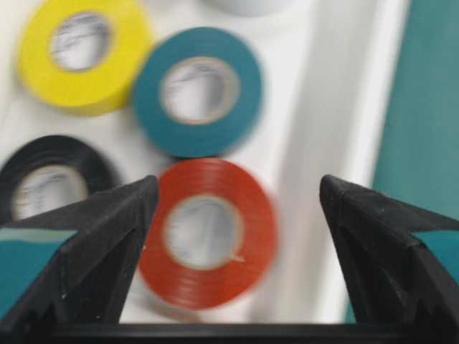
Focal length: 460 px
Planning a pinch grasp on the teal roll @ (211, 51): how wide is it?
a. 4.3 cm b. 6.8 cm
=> b
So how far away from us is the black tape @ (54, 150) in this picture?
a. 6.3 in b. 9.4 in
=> b
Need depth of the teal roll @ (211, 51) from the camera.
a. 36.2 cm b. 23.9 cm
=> b
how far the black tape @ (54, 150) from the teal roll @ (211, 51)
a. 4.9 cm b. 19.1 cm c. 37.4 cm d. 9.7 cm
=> d
